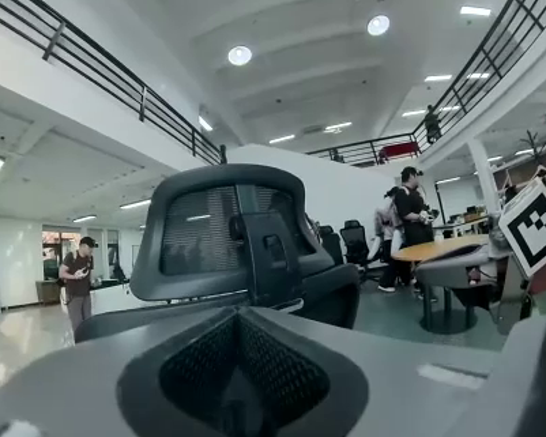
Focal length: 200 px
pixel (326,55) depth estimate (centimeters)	508
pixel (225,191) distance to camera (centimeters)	30
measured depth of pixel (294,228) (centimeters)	39
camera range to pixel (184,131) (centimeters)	353
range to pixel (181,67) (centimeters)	335
